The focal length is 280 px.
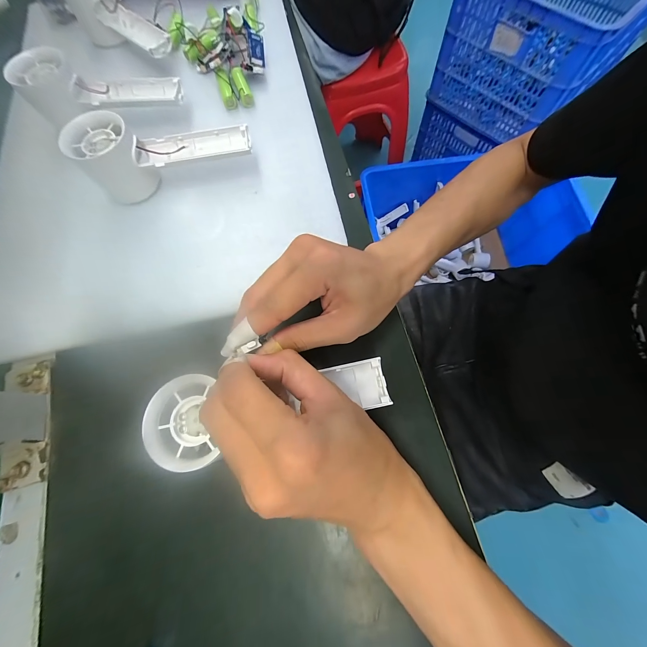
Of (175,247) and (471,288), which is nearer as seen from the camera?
(175,247)

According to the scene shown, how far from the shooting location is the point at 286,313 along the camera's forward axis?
0.167m

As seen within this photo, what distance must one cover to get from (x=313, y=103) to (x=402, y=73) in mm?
694

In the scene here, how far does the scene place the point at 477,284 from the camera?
0.438m

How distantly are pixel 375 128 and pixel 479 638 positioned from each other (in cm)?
153.0

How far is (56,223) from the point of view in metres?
0.288

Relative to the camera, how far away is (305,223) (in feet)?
0.895

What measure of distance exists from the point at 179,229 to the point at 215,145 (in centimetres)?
9.2

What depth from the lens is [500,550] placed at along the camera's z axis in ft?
1.185

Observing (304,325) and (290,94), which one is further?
(290,94)

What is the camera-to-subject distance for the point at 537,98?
0.776 m

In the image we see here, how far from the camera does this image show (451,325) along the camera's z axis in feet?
1.377

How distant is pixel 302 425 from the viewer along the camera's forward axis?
0.398ft

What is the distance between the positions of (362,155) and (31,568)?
1.506m

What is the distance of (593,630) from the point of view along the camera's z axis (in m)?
0.273

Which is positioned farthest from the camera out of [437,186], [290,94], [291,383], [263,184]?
[437,186]

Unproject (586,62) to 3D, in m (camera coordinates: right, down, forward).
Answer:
(0.631, -0.627, 0.668)

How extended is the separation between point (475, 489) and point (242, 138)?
1.613 feet

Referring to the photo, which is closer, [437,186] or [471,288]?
[471,288]

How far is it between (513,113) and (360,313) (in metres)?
1.062

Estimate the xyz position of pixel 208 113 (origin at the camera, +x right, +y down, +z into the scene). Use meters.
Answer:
(-0.135, -0.246, 0.326)

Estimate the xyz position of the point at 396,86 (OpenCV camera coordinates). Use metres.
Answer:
(0.210, -0.687, 0.807)

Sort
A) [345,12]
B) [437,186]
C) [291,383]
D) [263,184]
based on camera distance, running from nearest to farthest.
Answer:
[291,383]
[263,184]
[345,12]
[437,186]
